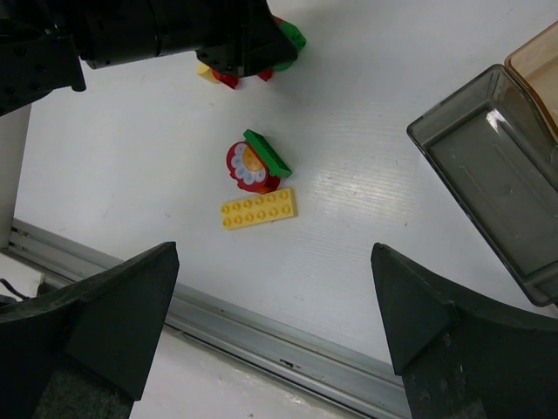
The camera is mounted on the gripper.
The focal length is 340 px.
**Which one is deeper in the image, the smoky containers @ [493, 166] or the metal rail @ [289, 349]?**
The metal rail

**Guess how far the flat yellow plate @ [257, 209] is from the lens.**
39.5cm

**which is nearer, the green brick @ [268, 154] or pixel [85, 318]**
Pixel [85, 318]

